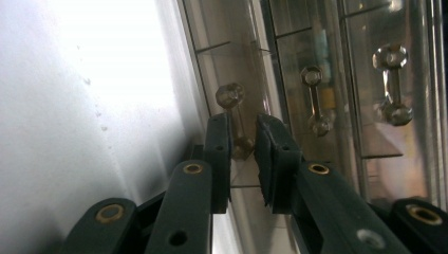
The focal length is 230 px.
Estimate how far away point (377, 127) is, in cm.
11.4
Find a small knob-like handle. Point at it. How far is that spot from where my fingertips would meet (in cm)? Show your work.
Where the fingertips would meet: pixel (241, 140), depth: about 11.2 cm
Small knob-like handle: pixel (389, 58), depth: about 10.4 cm
Ahead = object depth - fingertip depth = 10.4 - 11.2 = -0.8 cm
Right of the fingertips: about 6.7 cm
Down from the fingertips: about -3.8 cm
Straight-line distance = sqrt(ahead^2 + right^2 + down^2) = sqrt((-0.8)^2 + 6.7^2 + (-3.8)^2) = 7.7 cm
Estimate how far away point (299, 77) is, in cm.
12.0
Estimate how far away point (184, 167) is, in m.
0.067
